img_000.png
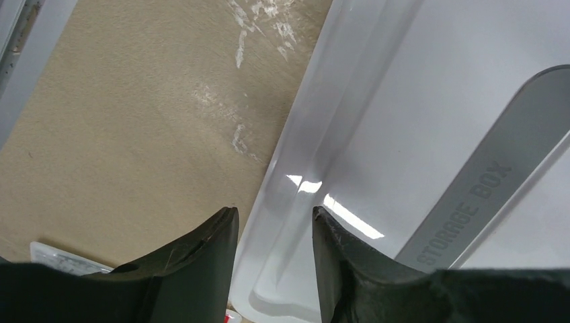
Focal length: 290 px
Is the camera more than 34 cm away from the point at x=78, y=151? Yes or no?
no
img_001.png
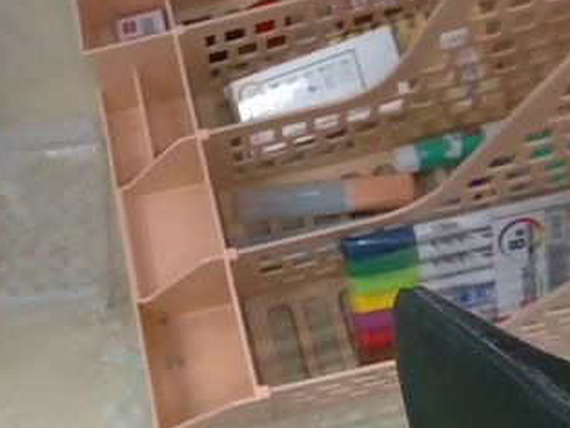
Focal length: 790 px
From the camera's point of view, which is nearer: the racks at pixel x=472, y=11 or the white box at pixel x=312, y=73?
the racks
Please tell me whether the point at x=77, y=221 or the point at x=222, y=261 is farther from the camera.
the point at x=77, y=221
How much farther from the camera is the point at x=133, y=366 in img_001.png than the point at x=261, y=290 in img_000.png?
30.3 cm
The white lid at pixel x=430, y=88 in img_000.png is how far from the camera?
14.1 cm
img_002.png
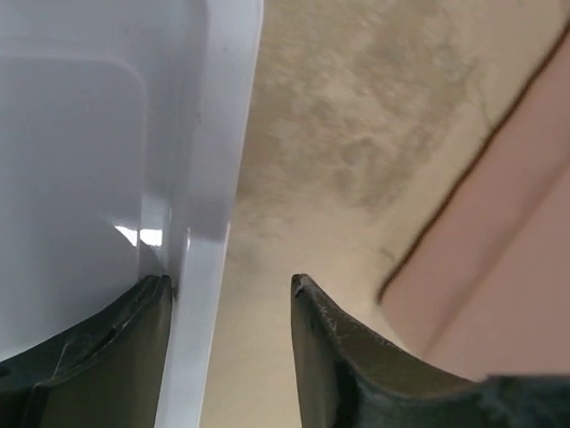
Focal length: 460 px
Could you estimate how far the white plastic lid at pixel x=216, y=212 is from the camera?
16.2 cm
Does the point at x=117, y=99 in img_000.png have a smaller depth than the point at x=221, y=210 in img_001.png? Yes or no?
yes
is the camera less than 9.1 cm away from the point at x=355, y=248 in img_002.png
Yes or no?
no
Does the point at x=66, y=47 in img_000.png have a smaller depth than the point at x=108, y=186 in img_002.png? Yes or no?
no
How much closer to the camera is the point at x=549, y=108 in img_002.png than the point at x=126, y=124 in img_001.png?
34.9 cm
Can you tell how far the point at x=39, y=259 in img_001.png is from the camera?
54.2 cm
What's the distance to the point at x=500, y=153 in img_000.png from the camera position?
14.6 cm
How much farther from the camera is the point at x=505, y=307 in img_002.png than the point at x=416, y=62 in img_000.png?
5.0 cm
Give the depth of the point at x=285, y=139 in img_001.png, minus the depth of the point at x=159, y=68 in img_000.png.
36.2 cm
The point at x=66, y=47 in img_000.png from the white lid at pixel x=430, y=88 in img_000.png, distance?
19.5 cm
